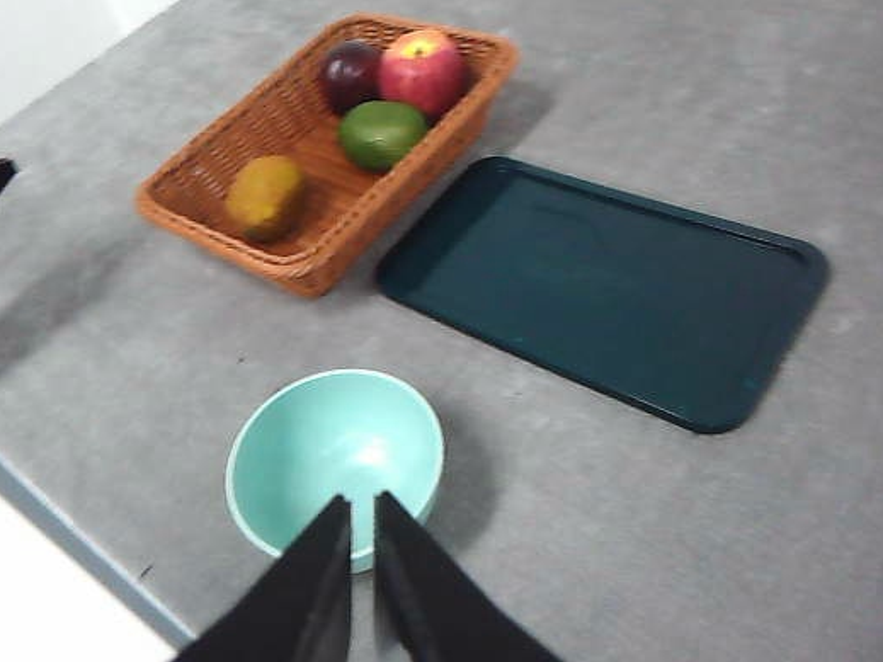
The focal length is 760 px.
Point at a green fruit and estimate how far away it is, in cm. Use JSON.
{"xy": [376, 131], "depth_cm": 59.2}
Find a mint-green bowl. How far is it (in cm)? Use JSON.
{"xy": [351, 431], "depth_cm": 46.4}
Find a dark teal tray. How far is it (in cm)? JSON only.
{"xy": [669, 307], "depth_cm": 49.3}
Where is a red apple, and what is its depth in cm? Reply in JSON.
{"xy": [422, 68], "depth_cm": 60.2}
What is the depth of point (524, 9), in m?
0.76
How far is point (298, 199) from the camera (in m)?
0.59
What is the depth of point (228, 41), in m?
0.85
